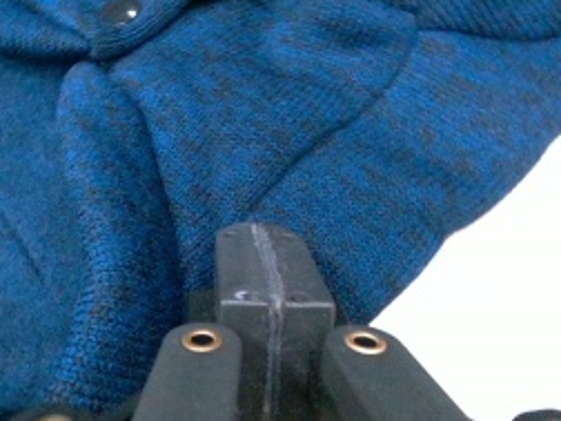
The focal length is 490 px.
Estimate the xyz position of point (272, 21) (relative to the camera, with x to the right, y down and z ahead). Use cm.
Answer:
(-0.3, -5.7, 15.0)

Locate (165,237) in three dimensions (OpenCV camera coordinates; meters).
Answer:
(-0.025, 0.006, 0.101)

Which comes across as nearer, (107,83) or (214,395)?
(214,395)

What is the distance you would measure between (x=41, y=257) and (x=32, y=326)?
0.016 metres

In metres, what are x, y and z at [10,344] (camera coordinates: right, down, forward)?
(-0.051, 0.025, 0.084)

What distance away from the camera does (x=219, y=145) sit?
4.46 inches

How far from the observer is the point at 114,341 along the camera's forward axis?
0.084 m

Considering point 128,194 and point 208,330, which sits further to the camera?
point 128,194

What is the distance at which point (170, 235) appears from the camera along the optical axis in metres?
0.102

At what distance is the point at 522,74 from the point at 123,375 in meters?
0.124

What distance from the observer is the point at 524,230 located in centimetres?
13.0

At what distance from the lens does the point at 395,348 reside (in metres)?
0.072

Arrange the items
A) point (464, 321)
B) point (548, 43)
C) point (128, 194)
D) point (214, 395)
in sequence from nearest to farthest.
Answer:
1. point (214, 395)
2. point (128, 194)
3. point (464, 321)
4. point (548, 43)

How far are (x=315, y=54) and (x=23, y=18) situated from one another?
0.296 ft

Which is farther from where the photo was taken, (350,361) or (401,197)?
(401,197)

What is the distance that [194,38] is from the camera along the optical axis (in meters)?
0.142

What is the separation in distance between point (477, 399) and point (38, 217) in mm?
106

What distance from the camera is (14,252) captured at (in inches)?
3.81

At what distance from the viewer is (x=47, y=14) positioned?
0.456 feet

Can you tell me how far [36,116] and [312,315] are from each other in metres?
0.103

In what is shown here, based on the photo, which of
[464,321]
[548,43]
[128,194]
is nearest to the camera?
[128,194]

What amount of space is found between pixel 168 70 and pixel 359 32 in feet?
0.184

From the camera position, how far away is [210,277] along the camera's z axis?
98 mm
